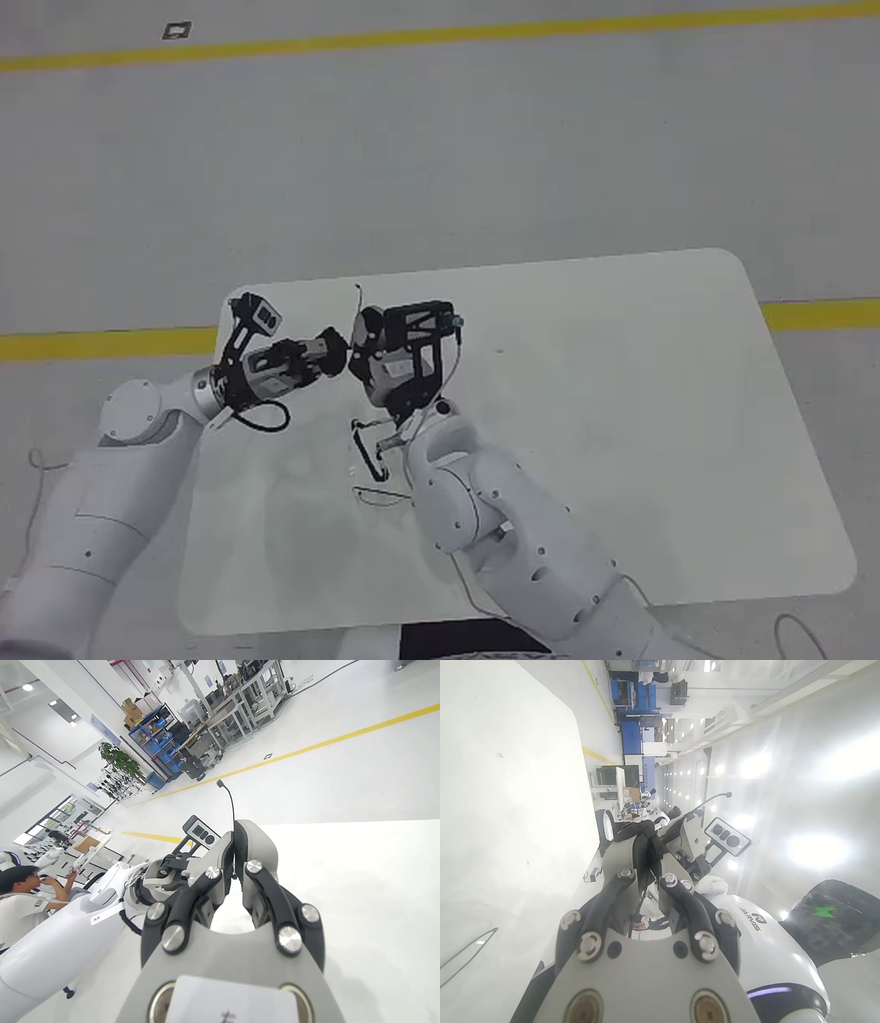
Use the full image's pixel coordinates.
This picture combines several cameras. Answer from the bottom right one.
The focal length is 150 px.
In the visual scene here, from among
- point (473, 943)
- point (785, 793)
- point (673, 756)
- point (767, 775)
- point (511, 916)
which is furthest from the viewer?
point (673, 756)

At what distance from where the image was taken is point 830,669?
112.27 inches

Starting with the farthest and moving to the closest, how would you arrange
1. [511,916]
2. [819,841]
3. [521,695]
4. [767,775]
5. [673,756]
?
[673,756]
[767,775]
[819,841]
[521,695]
[511,916]

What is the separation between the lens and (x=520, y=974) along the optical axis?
289 mm

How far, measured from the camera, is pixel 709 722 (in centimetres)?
556.3

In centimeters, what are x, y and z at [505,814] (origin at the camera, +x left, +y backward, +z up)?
(26.6, -27.8, 4.7)

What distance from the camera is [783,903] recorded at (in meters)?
3.77

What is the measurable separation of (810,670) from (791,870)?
4.37m

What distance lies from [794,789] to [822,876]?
198.3 cm

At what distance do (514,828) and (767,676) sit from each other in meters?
6.56

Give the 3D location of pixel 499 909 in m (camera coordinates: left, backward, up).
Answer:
(0.253, -0.254, -0.115)

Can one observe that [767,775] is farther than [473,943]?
Yes

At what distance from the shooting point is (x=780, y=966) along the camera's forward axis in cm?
33.9

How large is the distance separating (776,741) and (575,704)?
4.65 meters

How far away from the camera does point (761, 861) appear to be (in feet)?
14.21

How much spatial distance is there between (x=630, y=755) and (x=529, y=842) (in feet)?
21.56

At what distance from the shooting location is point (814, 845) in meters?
3.24

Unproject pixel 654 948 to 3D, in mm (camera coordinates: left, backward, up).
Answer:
(-1, -61, -43)

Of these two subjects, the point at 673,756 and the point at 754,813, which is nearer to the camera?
the point at 754,813

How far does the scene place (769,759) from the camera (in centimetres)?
408.2

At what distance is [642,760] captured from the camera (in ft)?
19.99

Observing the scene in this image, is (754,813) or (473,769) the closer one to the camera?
(473,769)

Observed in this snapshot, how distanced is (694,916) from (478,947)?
32.8cm
